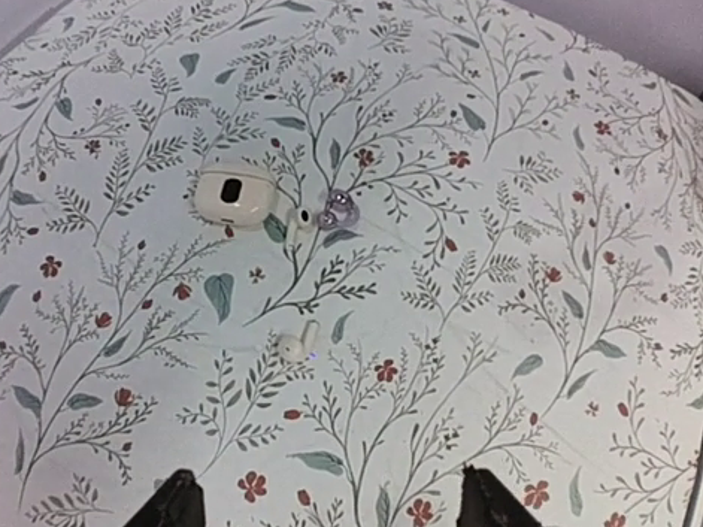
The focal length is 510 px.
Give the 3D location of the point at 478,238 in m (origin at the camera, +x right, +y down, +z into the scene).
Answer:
(0.091, -0.018, 0.356)

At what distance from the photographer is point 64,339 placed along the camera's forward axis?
289 millimetres

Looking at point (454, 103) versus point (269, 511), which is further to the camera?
point (454, 103)

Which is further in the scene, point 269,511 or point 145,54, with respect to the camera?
point 145,54

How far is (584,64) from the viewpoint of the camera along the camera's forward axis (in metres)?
0.471

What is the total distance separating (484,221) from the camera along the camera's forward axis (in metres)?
0.363

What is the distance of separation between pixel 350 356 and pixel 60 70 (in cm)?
36.8

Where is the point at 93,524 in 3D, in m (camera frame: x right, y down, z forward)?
(-0.146, 0.153, 0.242)

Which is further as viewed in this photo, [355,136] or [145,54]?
[145,54]

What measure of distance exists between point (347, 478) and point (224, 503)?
71 mm

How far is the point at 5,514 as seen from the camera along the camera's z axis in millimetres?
233

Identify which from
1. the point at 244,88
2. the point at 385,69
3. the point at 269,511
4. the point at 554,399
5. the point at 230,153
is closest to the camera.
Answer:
the point at 269,511

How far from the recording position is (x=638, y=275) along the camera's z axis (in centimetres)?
35.6

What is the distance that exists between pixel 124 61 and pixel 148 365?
0.931ft

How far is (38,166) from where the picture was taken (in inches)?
13.64

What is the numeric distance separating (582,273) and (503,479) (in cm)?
16.2

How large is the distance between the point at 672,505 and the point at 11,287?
0.479m

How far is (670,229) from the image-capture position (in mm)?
381

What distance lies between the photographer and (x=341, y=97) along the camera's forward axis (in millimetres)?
406

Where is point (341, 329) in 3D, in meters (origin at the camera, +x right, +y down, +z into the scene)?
(-0.006, 0.041, 0.315)

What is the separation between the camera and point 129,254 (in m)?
0.322

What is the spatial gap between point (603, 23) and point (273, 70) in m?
0.409

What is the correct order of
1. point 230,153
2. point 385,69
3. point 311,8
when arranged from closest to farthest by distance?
point 230,153 < point 385,69 < point 311,8
